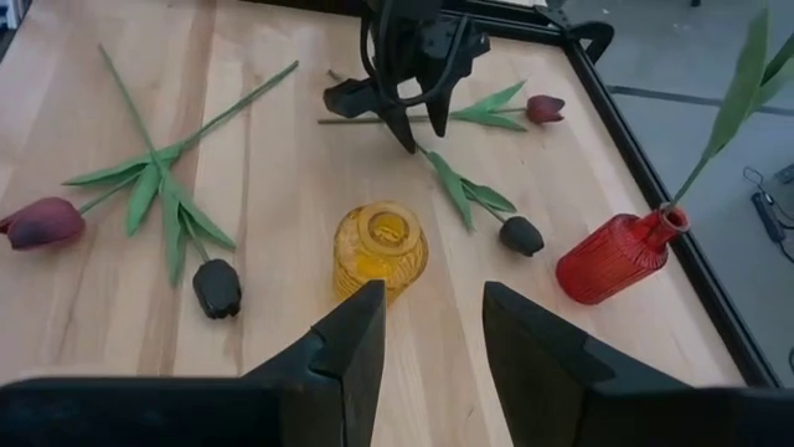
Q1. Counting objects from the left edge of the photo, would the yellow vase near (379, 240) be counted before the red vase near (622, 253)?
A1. yes

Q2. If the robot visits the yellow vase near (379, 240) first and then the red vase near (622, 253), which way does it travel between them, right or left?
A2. right

